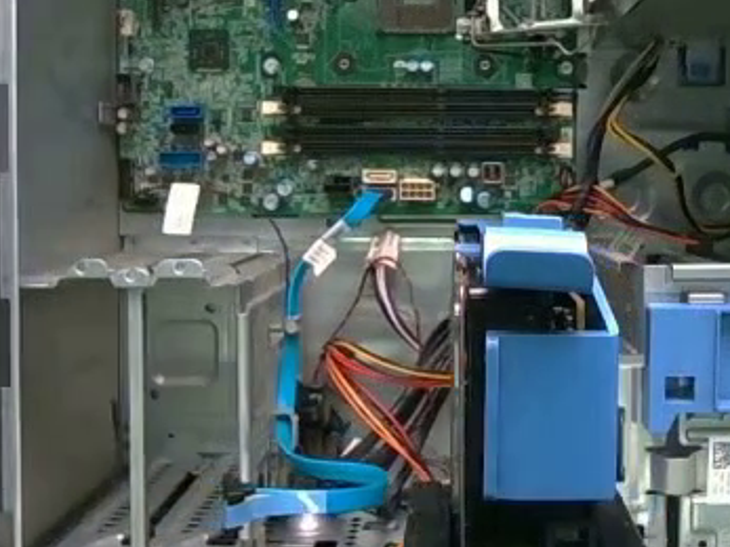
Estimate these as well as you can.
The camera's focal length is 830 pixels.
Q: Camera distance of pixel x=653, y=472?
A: 301 mm.
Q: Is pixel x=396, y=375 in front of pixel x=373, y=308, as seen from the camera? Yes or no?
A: Yes.
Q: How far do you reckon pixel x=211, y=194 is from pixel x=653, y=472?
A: 268 mm.
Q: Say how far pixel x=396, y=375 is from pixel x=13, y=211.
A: 179 mm.
